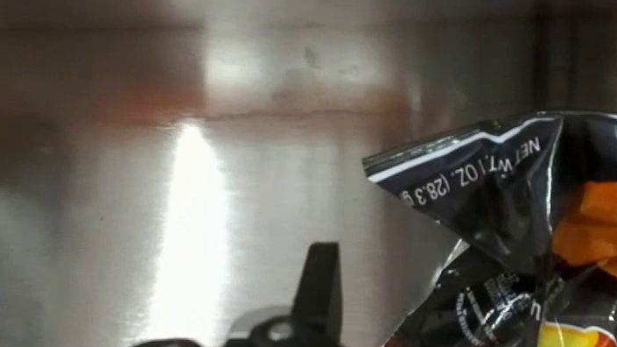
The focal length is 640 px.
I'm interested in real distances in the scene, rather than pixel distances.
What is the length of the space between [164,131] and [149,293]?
6.8cm

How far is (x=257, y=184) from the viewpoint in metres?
0.267

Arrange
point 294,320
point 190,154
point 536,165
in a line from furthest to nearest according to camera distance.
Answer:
point 190,154, point 536,165, point 294,320

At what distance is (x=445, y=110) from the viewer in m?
0.250

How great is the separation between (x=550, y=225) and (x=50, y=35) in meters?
0.207

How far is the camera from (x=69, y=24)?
259mm

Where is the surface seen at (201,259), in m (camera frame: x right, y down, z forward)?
(-0.043, 0.036, 0.272)

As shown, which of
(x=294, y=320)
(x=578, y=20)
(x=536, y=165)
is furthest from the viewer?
(x=578, y=20)

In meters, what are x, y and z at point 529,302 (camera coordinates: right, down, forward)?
(0.079, 0.046, 0.220)

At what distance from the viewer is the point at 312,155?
0.860ft

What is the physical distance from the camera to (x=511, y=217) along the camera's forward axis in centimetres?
20.6

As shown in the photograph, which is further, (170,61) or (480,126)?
(170,61)

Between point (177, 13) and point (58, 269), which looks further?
point (58, 269)

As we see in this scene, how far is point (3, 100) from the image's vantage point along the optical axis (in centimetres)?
28.7

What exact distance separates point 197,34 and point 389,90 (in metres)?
0.081

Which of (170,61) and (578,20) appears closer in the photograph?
(578,20)

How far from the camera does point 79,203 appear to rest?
0.284 meters

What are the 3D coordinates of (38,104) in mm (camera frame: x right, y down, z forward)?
(-111, -28, 286)

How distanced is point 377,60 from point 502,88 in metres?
0.050

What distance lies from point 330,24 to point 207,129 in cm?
6.7

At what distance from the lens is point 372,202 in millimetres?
256

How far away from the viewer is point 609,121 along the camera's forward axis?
0.188 metres

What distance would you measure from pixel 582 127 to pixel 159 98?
0.553 feet
